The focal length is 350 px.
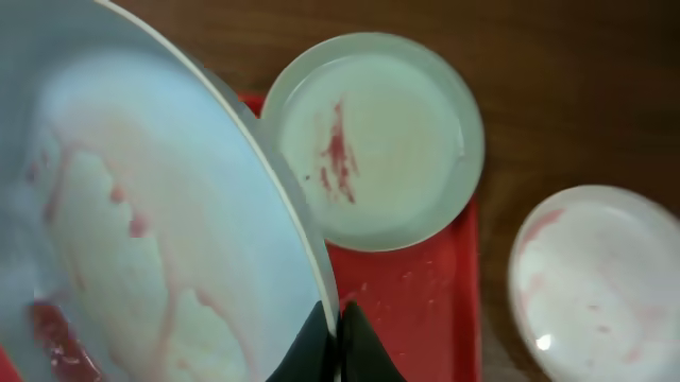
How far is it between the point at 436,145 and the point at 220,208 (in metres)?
0.23

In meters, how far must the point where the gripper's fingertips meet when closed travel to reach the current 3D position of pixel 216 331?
0.06

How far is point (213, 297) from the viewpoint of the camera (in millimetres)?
123

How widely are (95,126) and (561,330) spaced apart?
342 mm

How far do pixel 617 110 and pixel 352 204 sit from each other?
30.1 cm

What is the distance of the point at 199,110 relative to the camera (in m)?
0.11

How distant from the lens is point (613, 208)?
0.30 meters

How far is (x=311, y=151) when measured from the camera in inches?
11.55

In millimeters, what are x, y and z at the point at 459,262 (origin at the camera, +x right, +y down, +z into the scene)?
(103, 61, 289)

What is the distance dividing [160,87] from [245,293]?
74 mm

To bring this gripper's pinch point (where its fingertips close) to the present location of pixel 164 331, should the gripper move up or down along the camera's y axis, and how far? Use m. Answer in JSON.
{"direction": "down", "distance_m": 0.021}

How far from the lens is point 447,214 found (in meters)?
0.29

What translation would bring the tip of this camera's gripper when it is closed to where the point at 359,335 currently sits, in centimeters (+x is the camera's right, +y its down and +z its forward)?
(0.5, -0.5, -2.4)

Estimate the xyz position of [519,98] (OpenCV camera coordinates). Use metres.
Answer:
(0.185, -0.093, 0.349)

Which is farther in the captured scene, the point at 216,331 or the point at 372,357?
the point at 216,331

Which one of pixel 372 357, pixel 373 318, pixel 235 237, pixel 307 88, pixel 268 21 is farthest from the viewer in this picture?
pixel 268 21

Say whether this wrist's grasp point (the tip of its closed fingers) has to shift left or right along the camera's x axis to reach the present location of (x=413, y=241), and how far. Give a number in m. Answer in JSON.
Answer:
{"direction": "right", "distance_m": 0.064}

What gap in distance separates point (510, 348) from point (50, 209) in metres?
0.31

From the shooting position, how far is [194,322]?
128 millimetres

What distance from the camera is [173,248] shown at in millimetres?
127

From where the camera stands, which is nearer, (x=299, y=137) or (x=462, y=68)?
(x=299, y=137)

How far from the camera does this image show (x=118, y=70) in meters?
0.12

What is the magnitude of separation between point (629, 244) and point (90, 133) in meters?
0.40

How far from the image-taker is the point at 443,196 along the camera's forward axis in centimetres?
29.5

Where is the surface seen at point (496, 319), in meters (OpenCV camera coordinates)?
(0.131, 0.107, 0.280)

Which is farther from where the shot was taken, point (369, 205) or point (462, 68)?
point (462, 68)

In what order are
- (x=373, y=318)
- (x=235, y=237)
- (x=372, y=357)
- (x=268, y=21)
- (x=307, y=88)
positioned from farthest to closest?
1. (x=268, y=21)
2. (x=307, y=88)
3. (x=373, y=318)
4. (x=235, y=237)
5. (x=372, y=357)
